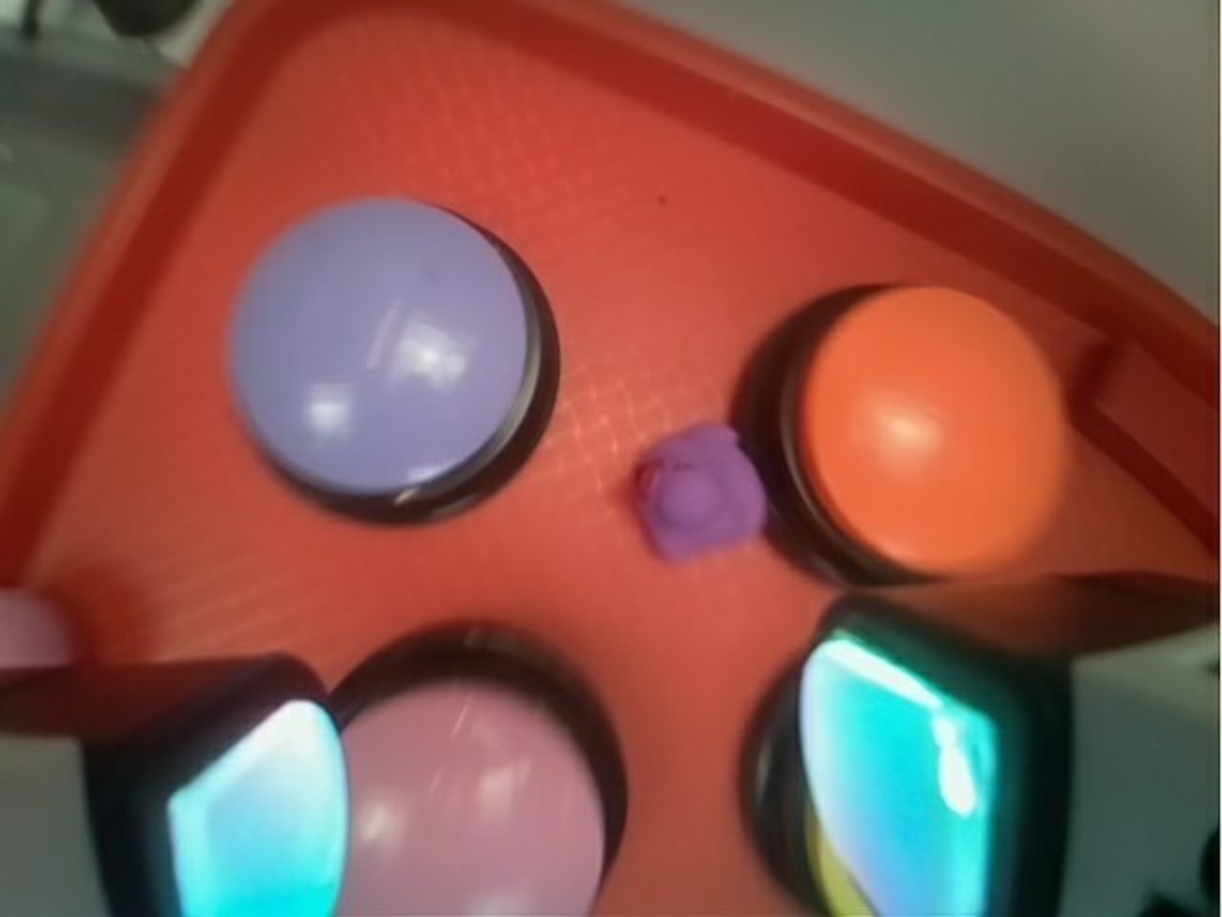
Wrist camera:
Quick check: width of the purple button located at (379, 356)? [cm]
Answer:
7.3cm
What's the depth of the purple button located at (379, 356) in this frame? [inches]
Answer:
5.6in
